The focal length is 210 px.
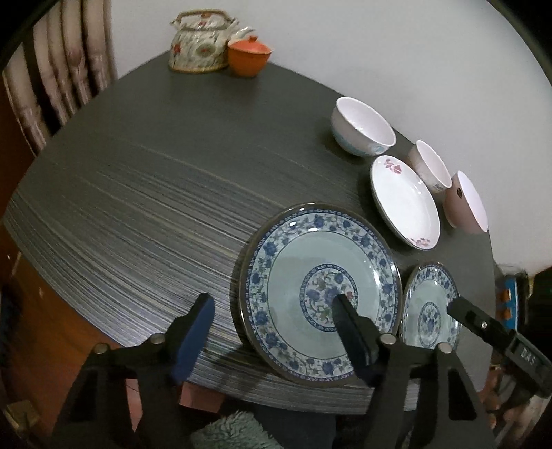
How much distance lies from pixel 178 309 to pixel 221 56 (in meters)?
0.430

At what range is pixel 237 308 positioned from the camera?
176 millimetres

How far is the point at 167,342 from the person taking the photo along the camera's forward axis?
67 millimetres

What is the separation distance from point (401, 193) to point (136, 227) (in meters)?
0.371

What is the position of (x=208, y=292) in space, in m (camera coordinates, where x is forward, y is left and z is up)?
(0.174, 0.055, -0.050)

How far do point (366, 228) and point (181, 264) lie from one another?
0.648ft

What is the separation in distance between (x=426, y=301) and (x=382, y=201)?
0.162 m

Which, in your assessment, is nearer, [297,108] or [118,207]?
[118,207]

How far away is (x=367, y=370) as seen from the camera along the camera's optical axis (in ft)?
0.199

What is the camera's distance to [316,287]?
0.643ft

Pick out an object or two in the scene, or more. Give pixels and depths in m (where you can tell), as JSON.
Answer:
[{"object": "dark striped table", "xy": [138, 193], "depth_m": 0.189}, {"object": "patterned teapot", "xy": [200, 41]}, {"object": "orange lidded cup", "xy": [248, 57], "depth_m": 0.275}]

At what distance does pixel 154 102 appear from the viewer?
0.245 meters

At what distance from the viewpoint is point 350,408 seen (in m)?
0.166

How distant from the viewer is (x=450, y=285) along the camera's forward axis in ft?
0.820

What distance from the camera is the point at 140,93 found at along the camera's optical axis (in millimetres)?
247

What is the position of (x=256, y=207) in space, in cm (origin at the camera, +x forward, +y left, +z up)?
(22.0, 1.7, 3.0)

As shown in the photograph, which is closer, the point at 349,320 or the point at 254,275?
the point at 349,320

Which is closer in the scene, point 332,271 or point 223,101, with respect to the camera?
point 332,271
